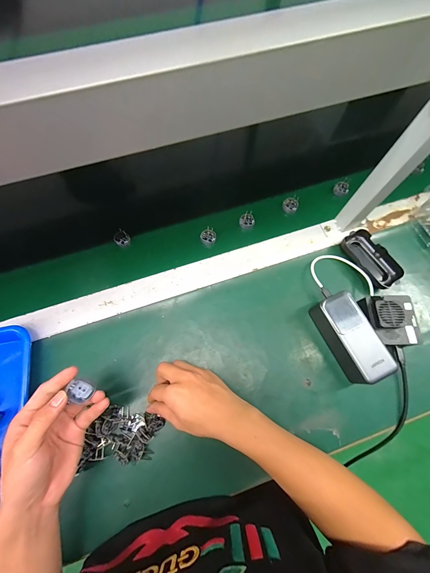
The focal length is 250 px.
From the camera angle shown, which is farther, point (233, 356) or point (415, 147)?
point (233, 356)

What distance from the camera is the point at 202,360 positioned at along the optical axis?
396mm

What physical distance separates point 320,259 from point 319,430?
272 millimetres

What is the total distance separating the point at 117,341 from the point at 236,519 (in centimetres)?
28.1

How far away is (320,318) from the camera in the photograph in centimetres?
41.7

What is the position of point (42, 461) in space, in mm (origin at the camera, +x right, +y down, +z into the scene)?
(-173, 176, 252)

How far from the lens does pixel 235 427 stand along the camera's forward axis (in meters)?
0.29

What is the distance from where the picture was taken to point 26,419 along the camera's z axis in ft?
0.88

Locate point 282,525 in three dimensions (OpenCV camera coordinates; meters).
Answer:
(0.072, 0.257, 0.270)

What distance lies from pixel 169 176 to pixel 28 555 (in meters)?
1.08

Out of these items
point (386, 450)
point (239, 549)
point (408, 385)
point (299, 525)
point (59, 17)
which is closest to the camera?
point (239, 549)

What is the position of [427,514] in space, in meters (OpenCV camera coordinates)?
(0.825, 0.887, 0.977)

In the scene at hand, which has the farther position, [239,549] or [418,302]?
[418,302]

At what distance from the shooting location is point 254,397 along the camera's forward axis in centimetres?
37.7

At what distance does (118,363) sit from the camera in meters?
0.40

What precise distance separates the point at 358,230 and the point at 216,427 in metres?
0.40

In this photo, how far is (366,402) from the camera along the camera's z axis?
37.8 cm

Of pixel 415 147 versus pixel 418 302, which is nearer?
pixel 415 147

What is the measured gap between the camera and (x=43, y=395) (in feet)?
0.92

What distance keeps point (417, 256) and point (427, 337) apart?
0.15m

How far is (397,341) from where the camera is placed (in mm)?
379

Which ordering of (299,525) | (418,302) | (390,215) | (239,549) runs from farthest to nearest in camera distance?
(390,215) > (418,302) > (299,525) > (239,549)

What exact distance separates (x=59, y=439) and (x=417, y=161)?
54.7cm
